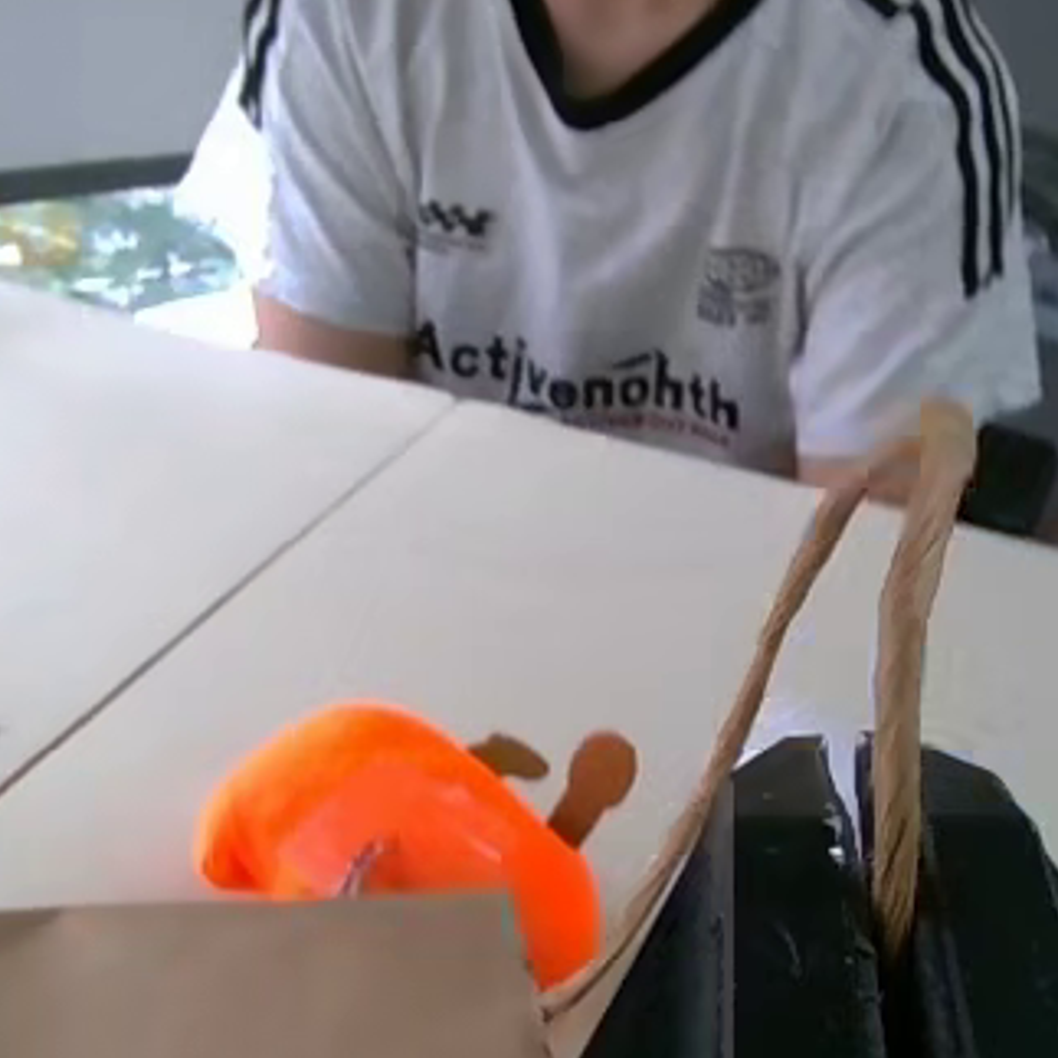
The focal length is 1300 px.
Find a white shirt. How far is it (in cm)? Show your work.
Pixel: (650, 175)
Edge pixels: (266, 199), (1020, 199)
Apparent size = 1020 - 266 = 754 px
True size ≈ 42.5 cm
Depth = focal length * true size / apparent size = 1300 * 42.5 / 754 = 73.3 cm
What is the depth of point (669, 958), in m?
0.07
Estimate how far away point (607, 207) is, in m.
0.74
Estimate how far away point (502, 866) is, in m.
0.29
